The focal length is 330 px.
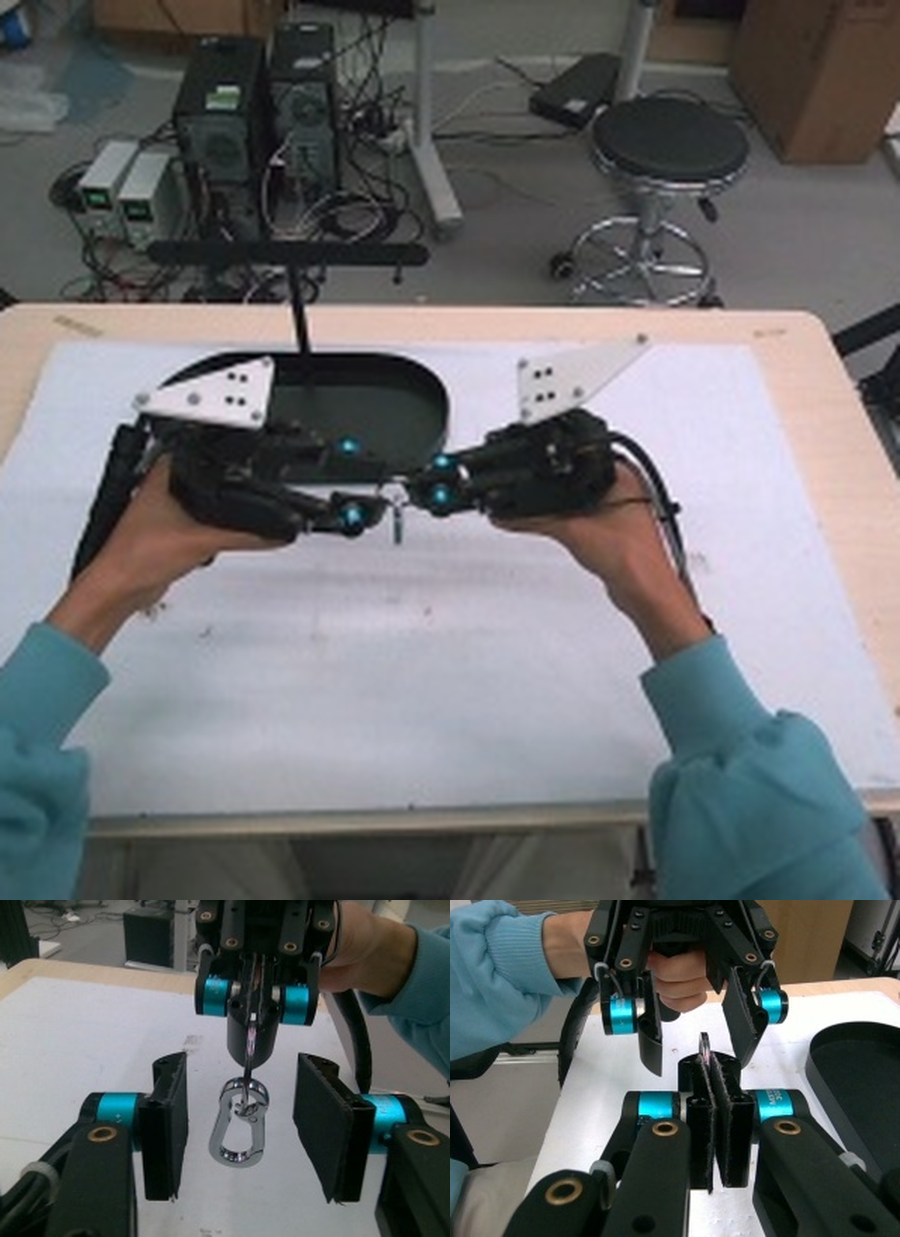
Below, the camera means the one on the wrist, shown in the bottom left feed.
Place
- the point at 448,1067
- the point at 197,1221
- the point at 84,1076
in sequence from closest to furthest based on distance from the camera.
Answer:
the point at 197,1221 < the point at 448,1067 < the point at 84,1076

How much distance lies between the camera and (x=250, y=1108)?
0.379ft

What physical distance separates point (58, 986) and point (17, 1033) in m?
0.138

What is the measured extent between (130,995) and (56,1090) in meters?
0.226

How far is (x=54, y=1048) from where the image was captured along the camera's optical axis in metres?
0.392

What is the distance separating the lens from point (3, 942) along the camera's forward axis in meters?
1.144

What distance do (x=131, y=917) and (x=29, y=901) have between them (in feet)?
5.514

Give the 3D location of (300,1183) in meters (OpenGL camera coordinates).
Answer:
(0.065, -0.101, -0.290)

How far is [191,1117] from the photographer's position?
1.093ft

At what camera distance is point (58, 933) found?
2.461 m

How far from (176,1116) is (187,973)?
6.871 ft

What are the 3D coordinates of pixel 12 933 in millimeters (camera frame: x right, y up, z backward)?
(-763, 485, -1127)

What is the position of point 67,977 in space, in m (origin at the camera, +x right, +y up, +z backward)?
(-0.290, 0.167, -0.583)

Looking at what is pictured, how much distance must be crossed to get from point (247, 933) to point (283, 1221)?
0.711 ft

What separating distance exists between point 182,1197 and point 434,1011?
0.245 metres

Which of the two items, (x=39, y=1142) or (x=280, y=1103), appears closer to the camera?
(x=39, y=1142)

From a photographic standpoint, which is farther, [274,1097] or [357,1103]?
[274,1097]

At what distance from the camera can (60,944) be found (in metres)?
2.307

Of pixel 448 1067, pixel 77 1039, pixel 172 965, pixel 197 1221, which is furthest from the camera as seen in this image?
pixel 172 965

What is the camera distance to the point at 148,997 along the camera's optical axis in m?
0.518

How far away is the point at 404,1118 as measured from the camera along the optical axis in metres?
0.079

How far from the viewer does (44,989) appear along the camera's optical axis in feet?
1.645
